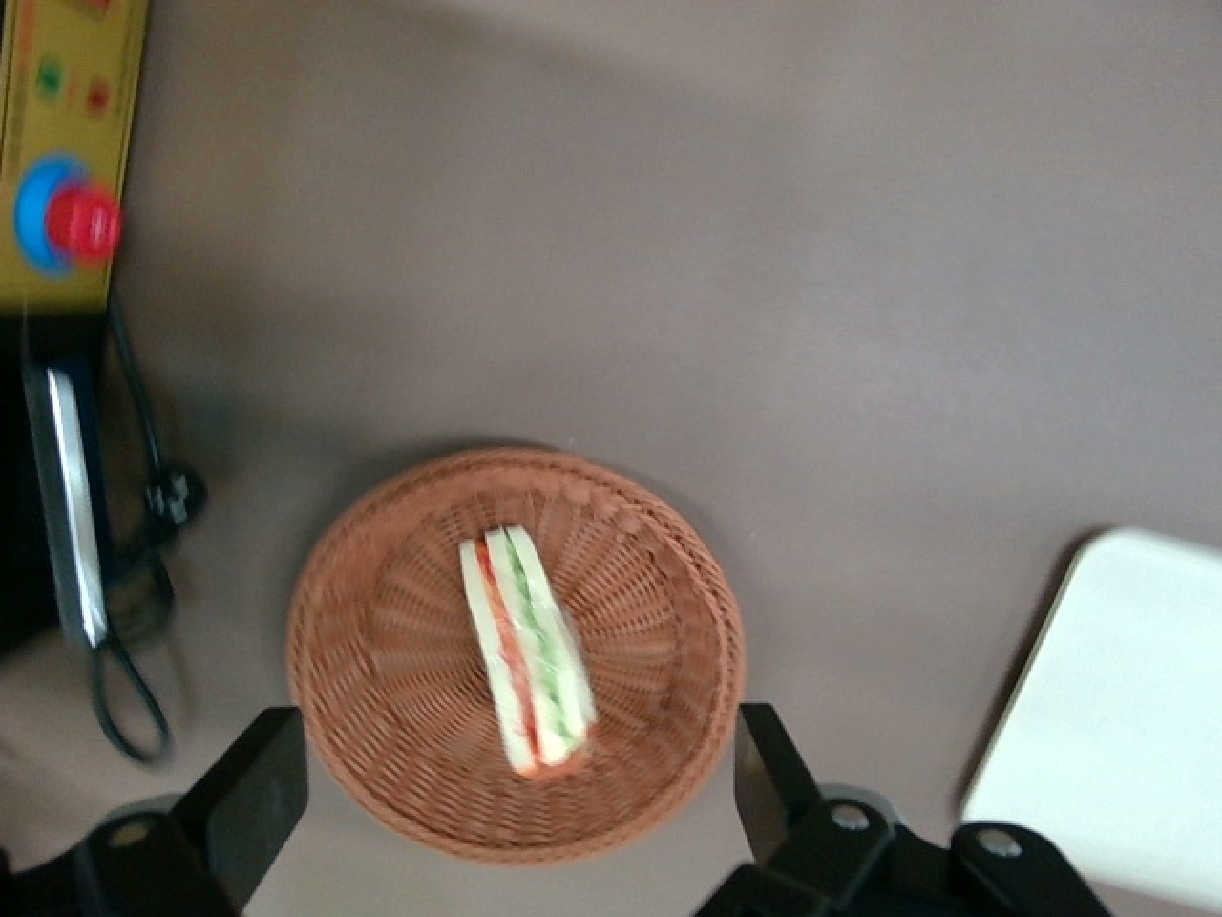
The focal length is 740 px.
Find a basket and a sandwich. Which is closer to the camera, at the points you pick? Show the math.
Basket: at (384, 595), depth ≈ 50.6 cm
Sandwich: at (526, 652), depth ≈ 43.6 cm
Compare the depths: 43.6 < 50.6
Closer: sandwich
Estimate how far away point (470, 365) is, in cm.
48.5
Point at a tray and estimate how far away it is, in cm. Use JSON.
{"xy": [1127, 709], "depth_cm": 54.7}
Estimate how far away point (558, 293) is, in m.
0.476
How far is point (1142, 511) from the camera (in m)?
0.516
